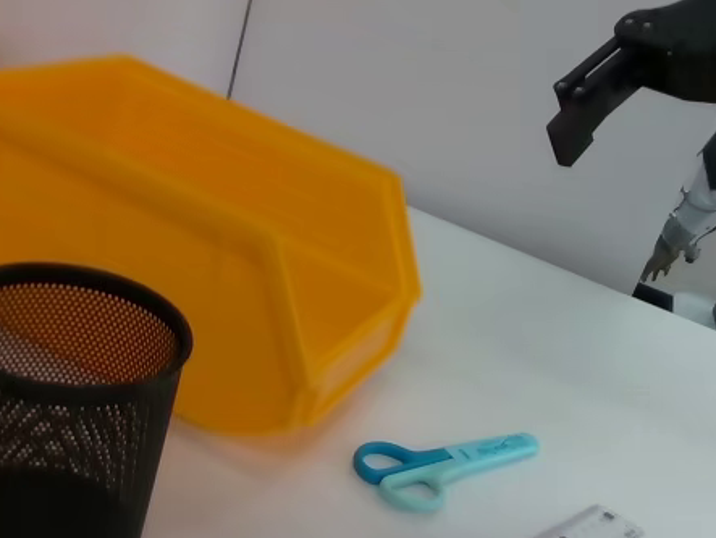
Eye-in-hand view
Could you estimate how far the surface at [417, 252] is from the camera? Measure in cm. Just the number.
77.4
Give the depth of the surface at [681, 230] relative to the camera. Measure in cm. Just the number.
198.2
How far from the surface at [445, 39] is the surface at [152, 241]? Measure in cm. Just the number.
46.3
What distance is there between the surface at [417, 252] and the surface at [125, 105]? Measure in cm. Just the number.
27.5
Judging from the image, how far is the surface at [430, 412] from the surface at [412, 146]? Measure in cm. Just the number.
37.6
What margin of depth does the surface at [445, 39] have over the surface at [152, 241]? Measure in cm. Just the number.
39.2
